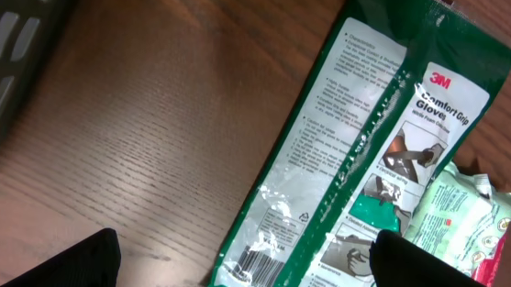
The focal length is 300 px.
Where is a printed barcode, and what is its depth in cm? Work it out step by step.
Location: (258, 269)
Endpoints: (238, 259), (275, 278)
Apparent span = √((275 − 238)² + (278 − 259)²) = 42 px
True span ≈ 3.6 cm
Distance from the camera = focal length × true span / apparent span = 300 × 3.6 / 42 = 25.7 cm
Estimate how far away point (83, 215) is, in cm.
24.1
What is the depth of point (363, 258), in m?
0.248
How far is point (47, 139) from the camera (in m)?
0.225
